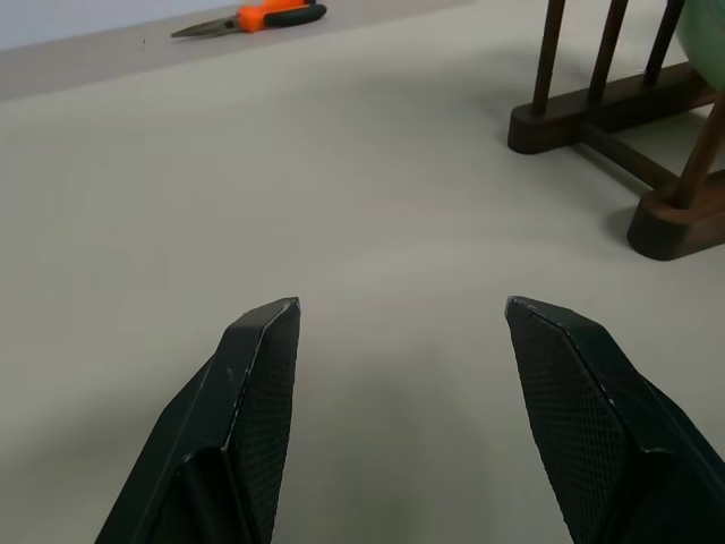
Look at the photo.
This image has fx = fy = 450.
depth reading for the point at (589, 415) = 6.7 centimeters.
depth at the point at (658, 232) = 17.4 centimeters.
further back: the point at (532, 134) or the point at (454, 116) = The point at (454, 116).
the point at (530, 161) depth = 23.7 centimeters.
